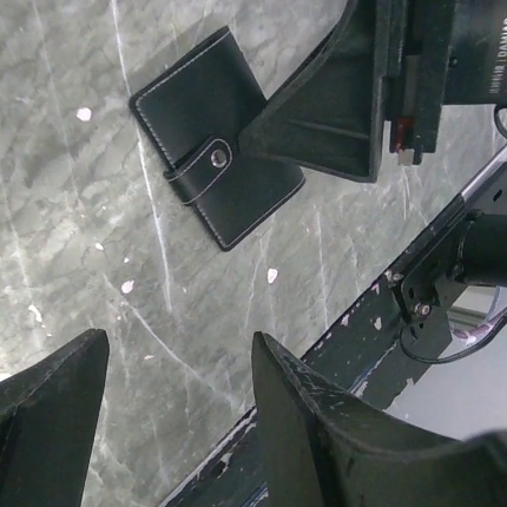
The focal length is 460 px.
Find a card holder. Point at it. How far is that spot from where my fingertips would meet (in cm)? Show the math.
Where the fingertips would meet: pixel (200, 344), depth: about 14.9 cm
Card holder: pixel (193, 111), depth: about 25.6 cm
Forward = object depth - fingertip depth = 25.6 - 14.9 = 10.7 cm
Right of the fingertips: about -0.3 cm
Down from the fingertips: about -11.6 cm
Distance = sqrt(forward^2 + right^2 + down^2) = sqrt(10.7^2 + (-0.3)^2 + (-11.6)^2) = 15.8 cm
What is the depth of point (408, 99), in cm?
20.7
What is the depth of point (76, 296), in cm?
25.1
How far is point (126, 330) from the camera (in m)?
0.270
